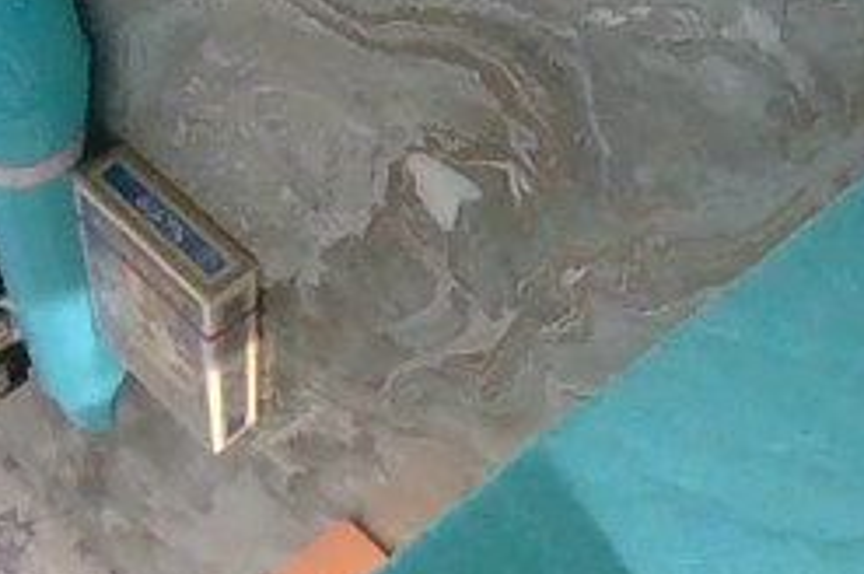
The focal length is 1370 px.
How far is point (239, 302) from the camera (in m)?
0.386
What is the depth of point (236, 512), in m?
0.524
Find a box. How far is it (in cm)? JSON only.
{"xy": [169, 278], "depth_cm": 38.0}
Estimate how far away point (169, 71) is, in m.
0.352
